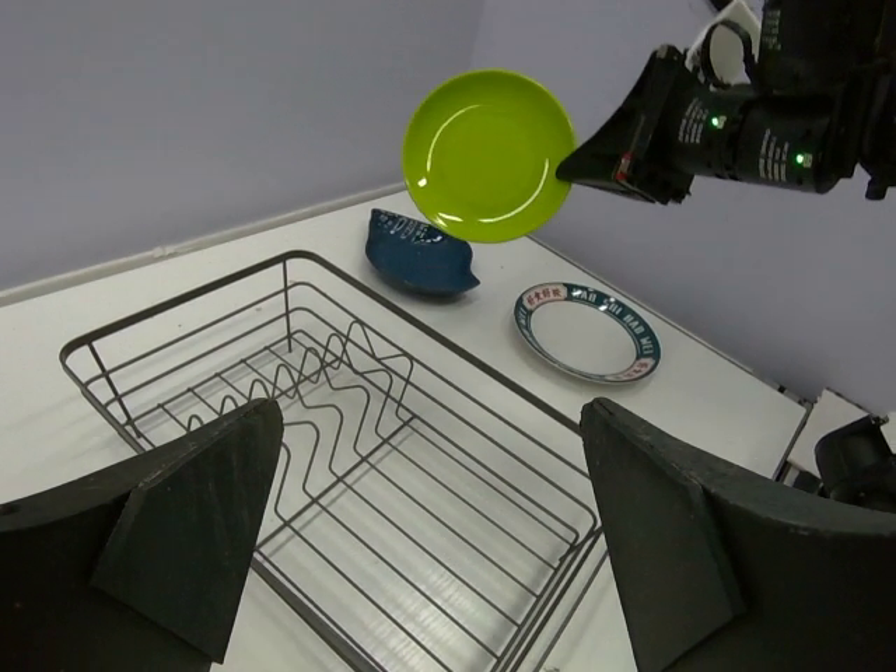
- What would you say the width of the green plate near column 490, row 136 is?
- 13.5 centimeters
- How far away does the rack near column 430, row 535 sit from the point where this was shot?
- 46.5 centimeters
- Tell which is farther away: the blue plate near column 422, row 259 or the green plate near column 490, row 136.
- the blue plate
